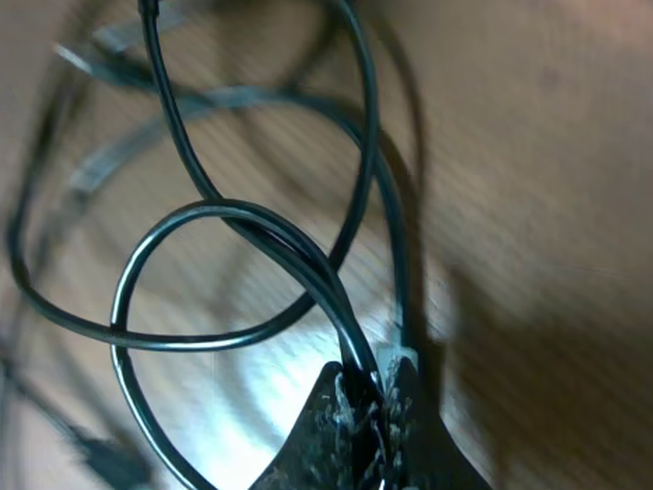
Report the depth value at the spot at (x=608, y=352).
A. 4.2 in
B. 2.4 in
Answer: A. 4.2 in
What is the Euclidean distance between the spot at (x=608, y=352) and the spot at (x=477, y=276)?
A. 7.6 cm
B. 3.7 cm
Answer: B. 3.7 cm
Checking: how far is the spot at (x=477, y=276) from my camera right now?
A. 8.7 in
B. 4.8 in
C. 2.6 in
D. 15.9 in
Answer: B. 4.8 in
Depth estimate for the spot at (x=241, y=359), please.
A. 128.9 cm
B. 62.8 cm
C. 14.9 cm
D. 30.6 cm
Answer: C. 14.9 cm
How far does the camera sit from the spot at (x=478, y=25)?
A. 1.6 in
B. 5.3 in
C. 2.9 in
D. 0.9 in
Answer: B. 5.3 in
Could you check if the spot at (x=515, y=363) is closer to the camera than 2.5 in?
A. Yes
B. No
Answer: B. No
